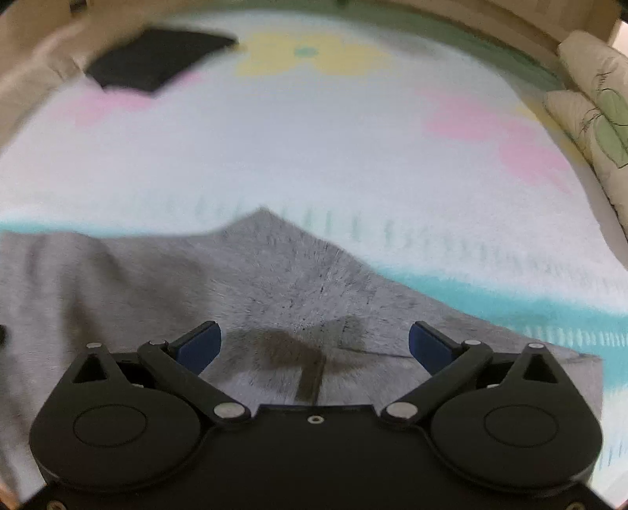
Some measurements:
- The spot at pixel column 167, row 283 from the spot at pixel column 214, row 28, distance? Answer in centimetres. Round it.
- approx 65 cm
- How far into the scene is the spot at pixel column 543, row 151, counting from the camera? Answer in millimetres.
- Estimated at 335 mm.
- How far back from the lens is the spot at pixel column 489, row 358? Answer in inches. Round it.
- Roughly 3 in from the viewpoint.
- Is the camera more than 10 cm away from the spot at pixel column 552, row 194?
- Yes.
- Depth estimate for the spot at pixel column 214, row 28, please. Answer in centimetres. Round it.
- Roughly 49 cm.
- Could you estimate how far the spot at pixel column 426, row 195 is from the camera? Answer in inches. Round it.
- 9 in, roughly.
